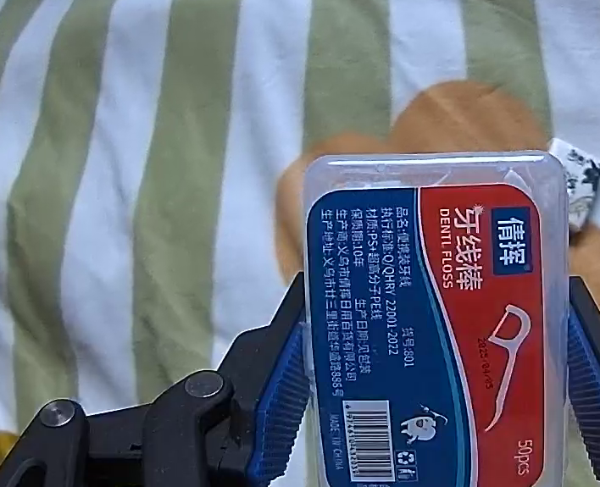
In terms of distance from the camera, does the surface at 386,44 exceed the surface at 549,321?
[1] No
[2] Yes
-> [2]
For the surface at 369,445 and the surface at 251,82, which is farther from the camera?
[1] the surface at 369,445
[2] the surface at 251,82
-> [2]
Can you tell how far the surface at 183,345 is from the camera?
[1] 0.37 metres
[2] 1.54 metres
[3] 0.96 metres
[4] 0.60 metres
-> [1]
Which lies at a shorter distance from the camera: the surface at 398,293 or the surface at 320,129?
[1] the surface at 320,129
[2] the surface at 398,293
-> [2]
Please give distance of the surface at 320,129 from the surface at 369,445.
[1] 0.34 metres
[2] 0.16 metres
-> [1]
I want to know how far the surface at 251,82 is from the surface at 183,345.
[1] 0.45 metres
[2] 0.22 metres
[3] 0.11 metres
-> [2]
